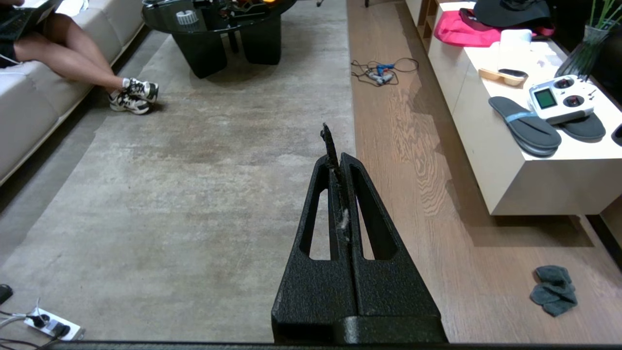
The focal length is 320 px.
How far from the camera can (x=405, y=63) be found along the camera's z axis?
203.0 cm

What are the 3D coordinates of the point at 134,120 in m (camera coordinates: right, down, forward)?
(-1.009, -0.329, 1.803)

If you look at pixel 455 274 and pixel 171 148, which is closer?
pixel 455 274

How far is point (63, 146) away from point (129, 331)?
1179 mm

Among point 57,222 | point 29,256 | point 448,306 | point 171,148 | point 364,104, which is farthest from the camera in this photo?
point 364,104

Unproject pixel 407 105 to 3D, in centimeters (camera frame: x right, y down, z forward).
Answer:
(54.0, -40.2, 174.7)

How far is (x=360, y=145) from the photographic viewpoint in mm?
1568

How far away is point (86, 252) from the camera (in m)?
1.266

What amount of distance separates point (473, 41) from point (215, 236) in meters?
1.364

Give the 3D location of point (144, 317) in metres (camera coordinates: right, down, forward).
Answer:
(-0.577, 0.489, 1.087)

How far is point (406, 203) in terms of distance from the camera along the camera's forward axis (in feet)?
4.345

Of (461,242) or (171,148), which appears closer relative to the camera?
(461,242)

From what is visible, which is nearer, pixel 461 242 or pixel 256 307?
pixel 256 307

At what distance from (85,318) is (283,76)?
1.584 m

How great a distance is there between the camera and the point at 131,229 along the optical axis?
52.08 inches

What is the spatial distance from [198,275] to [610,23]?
5.339 ft

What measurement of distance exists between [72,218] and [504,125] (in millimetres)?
1757

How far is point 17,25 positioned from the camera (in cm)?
149.5

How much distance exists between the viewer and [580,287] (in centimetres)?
105.6

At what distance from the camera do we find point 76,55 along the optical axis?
1.628 m

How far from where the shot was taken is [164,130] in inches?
68.10

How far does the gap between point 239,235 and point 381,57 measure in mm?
1524

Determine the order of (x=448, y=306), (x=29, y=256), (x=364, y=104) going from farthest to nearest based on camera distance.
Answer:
1. (x=364, y=104)
2. (x=29, y=256)
3. (x=448, y=306)
